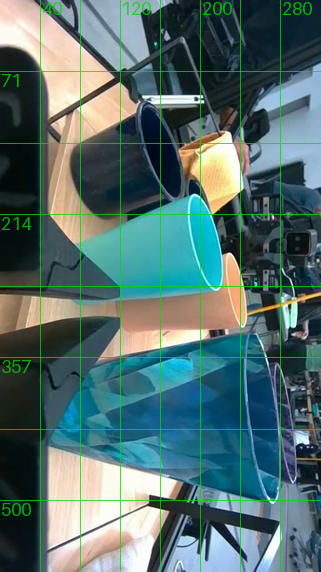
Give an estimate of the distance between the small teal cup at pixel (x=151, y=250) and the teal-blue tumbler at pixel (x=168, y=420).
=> Around 11.6 cm.
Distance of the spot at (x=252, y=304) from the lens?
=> Around 119.2 cm.
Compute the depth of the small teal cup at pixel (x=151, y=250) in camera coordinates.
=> Around 21.4 cm.
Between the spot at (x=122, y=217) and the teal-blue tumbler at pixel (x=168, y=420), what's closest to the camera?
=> The teal-blue tumbler at pixel (x=168, y=420).
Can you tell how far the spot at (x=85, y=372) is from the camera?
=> Around 7.5 cm.
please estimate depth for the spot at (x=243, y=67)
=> Around 71.3 cm.
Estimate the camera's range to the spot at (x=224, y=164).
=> Around 37.6 cm.
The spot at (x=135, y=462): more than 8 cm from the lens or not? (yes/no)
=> Yes.
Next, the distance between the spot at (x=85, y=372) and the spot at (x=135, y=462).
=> Around 12.9 cm.
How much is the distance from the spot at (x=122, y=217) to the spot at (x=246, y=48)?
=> Around 66.4 cm.
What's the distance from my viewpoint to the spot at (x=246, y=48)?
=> Around 71.3 cm.
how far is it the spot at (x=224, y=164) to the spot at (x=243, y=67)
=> Around 52.7 cm.
